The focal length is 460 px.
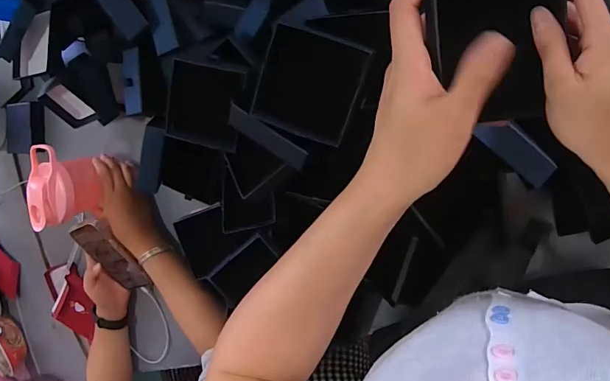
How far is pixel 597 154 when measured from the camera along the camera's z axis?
0.244m

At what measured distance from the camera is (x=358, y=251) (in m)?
0.290

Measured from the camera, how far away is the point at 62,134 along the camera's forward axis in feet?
2.385

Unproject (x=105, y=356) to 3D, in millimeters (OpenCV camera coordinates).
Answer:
(-376, 282, 725)

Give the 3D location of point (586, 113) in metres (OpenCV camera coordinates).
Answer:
(0.165, -0.047, 0.232)

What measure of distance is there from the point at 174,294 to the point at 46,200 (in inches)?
8.96

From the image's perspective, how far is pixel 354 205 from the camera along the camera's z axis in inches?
10.61

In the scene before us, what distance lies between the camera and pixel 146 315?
748 millimetres

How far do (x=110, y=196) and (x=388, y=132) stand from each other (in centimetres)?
51.0

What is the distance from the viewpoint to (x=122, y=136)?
0.678 m

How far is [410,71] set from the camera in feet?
0.808

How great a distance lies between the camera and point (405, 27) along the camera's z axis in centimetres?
24.7

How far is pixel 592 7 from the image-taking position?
0.219 metres

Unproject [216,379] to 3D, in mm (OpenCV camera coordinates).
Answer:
(-77, 142, 329)

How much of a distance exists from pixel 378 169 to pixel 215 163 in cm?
40.2
